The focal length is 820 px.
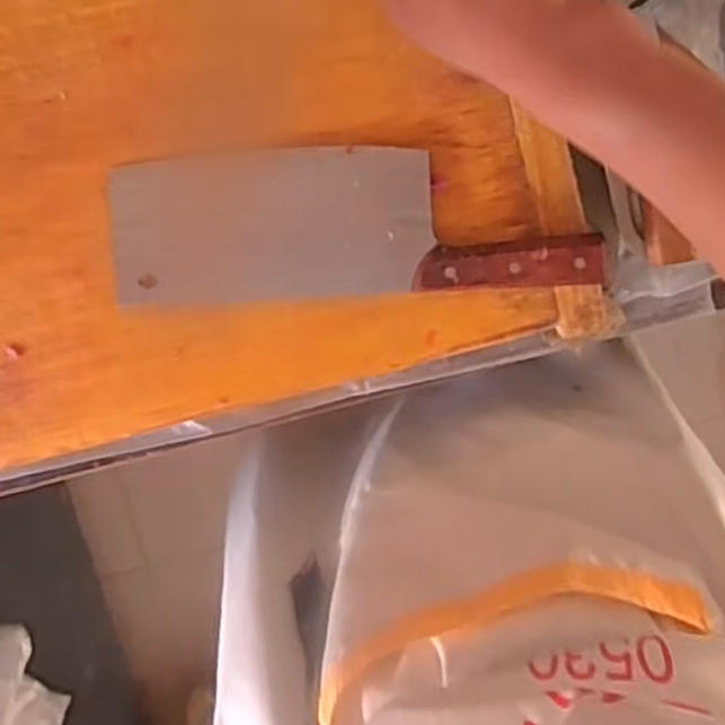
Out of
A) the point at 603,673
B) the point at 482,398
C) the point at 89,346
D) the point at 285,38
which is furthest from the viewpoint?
the point at 482,398

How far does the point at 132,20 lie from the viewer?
0.469 m

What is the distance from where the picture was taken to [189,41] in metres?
0.475

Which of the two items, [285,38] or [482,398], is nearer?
[285,38]

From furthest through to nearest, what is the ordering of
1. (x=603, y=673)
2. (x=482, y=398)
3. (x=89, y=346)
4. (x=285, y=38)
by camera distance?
(x=482, y=398)
(x=89, y=346)
(x=285, y=38)
(x=603, y=673)

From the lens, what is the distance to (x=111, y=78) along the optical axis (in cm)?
48.2

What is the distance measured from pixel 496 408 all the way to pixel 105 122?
35.9 centimetres

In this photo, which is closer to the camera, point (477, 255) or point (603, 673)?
point (603, 673)

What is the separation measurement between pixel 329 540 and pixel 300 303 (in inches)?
8.03

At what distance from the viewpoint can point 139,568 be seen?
5.292 feet

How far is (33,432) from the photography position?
0.564m

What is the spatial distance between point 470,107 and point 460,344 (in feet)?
0.503

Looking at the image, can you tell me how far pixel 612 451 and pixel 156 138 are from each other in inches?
14.14

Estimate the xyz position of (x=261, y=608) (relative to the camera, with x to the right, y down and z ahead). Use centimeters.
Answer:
(-7.1, 16.3, 63.8)

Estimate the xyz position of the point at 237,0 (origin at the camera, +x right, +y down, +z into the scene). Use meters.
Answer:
(-0.077, -0.220, 0.464)

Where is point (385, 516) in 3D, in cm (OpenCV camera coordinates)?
(1.4, 8.9, 55.2)

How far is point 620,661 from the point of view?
0.403 m

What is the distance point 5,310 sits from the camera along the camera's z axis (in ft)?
1.756

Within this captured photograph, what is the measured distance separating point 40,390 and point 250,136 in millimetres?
216

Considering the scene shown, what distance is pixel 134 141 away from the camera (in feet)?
1.627

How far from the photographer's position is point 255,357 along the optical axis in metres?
0.542

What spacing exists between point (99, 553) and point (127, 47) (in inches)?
50.17

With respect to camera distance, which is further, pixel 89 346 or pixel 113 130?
pixel 89 346
